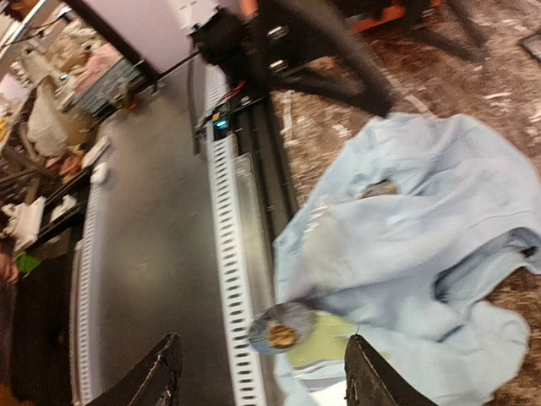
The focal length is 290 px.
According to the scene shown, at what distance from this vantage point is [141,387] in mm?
60

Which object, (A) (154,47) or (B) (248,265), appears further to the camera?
(A) (154,47)

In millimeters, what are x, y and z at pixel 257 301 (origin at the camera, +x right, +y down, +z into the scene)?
(-6, 118, 338)

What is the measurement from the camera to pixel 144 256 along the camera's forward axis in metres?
0.46

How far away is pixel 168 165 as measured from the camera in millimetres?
522

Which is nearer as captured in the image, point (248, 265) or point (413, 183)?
point (413, 183)

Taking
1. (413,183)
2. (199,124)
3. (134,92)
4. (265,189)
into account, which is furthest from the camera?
(134,92)

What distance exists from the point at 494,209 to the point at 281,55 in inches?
9.27

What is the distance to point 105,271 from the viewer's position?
1.637 feet

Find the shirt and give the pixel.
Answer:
[406,245]

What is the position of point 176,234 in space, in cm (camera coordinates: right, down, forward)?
(-13.7, 4.9, 44.4)

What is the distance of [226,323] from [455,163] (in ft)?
1.10

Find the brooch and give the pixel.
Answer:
[281, 330]

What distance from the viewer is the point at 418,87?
34.7 cm

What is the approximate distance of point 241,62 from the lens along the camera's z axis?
46.1cm

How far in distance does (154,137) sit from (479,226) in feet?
1.95

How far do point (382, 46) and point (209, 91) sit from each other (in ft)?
1.14

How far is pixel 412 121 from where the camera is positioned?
30.1 cm

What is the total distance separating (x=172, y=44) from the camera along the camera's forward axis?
24.79 inches
